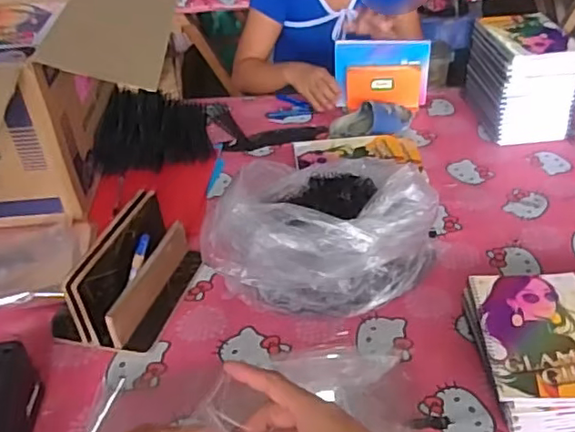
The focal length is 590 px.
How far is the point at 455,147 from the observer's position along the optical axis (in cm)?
118.1

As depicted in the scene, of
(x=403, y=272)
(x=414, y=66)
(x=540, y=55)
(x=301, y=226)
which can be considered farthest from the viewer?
(x=414, y=66)

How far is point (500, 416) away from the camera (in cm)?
68.7

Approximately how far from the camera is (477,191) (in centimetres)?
105.9

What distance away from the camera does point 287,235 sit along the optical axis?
2.448 ft

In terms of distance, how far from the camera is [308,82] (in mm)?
1310

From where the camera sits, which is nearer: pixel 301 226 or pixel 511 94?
pixel 301 226

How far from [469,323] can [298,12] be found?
3.127ft

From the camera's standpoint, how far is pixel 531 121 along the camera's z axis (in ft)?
3.71

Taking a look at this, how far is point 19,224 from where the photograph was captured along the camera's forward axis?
1.07 meters

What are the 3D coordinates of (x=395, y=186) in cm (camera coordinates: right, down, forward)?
(14.9, -4.1, 79.6)

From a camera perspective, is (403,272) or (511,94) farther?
(511,94)

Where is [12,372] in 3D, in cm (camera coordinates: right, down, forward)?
(-29.9, 17.1, 70.1)

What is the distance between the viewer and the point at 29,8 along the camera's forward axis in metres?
1.23

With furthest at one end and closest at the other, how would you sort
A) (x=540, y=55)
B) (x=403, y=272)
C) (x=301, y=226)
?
(x=540, y=55)
(x=403, y=272)
(x=301, y=226)

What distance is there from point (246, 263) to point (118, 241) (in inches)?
7.55

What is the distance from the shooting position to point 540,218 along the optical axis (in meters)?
0.97

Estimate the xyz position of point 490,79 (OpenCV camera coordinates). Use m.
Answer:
(0.417, -0.279, 1.157)

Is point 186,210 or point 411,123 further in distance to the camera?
point 411,123

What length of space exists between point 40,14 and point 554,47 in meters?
1.01

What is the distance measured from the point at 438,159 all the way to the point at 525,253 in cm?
30.7

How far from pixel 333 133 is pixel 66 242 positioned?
1.780 ft

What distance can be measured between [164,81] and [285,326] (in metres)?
2.06
